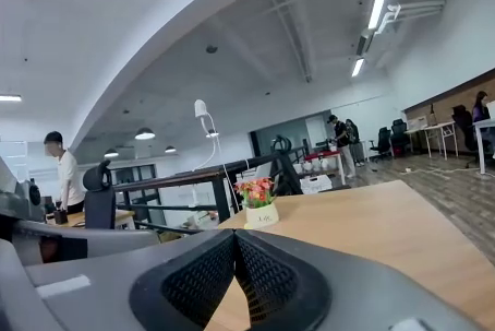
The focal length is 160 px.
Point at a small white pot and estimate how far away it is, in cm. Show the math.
Location: (263, 216)
Edge pixels: (247, 219), (277, 213)
Size in the image = √((277 - 247)² + (219 - 213)²) = 31 px
Actual size ≈ 11.6 cm
Distance from the camera = focal length · actual size / size in the image = 160 · 11.6 / 31 = 59.9 cm
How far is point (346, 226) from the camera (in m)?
0.416
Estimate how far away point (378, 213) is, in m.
0.411
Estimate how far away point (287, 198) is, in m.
0.873
